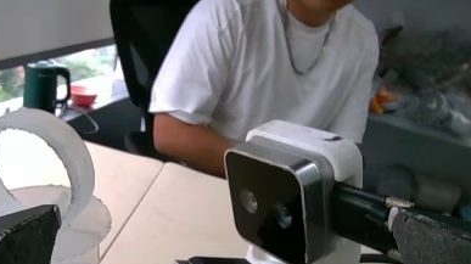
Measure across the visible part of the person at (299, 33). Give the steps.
True size ≈ 39.0 cm
Opposite edges: (188, 15), (378, 46)
Size in the image = √((378 − 188)² + (46 − 15)²) = 193 px
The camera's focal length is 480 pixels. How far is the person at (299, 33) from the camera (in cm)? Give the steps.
Depth = focal length × true size ÷ size in the image = 480 × 39.0 ÷ 193 = 97.0 cm
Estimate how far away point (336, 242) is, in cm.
17.0
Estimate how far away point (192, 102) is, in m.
0.91
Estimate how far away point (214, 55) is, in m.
0.91
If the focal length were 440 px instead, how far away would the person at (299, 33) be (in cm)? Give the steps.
Depth = focal length × true size ÷ size in the image = 440 × 39.0 ÷ 193 = 88.9 cm
